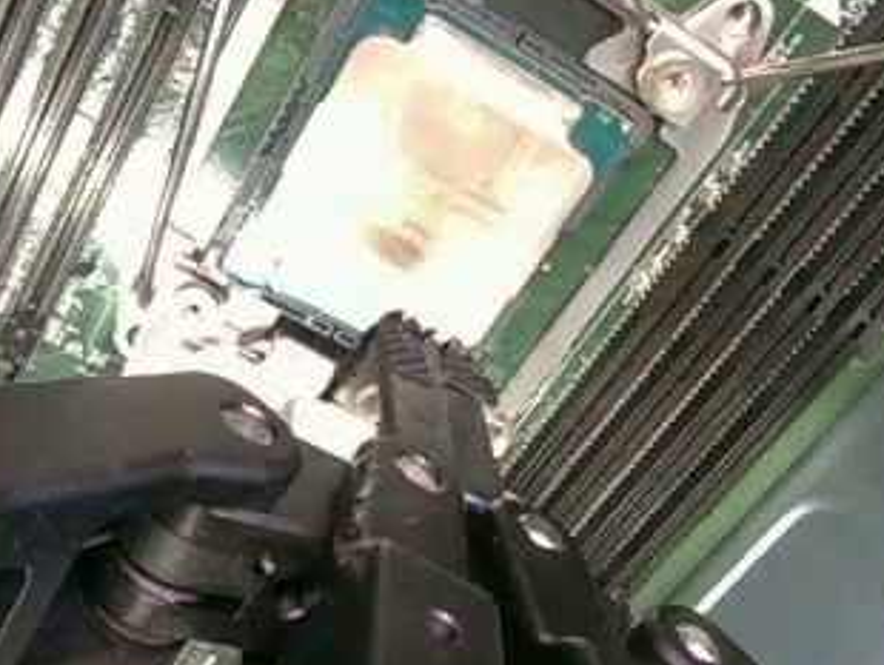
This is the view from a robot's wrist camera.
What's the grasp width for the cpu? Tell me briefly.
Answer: Around 5.1 cm, I'd say.
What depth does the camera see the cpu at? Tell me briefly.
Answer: Around 17.6 cm.
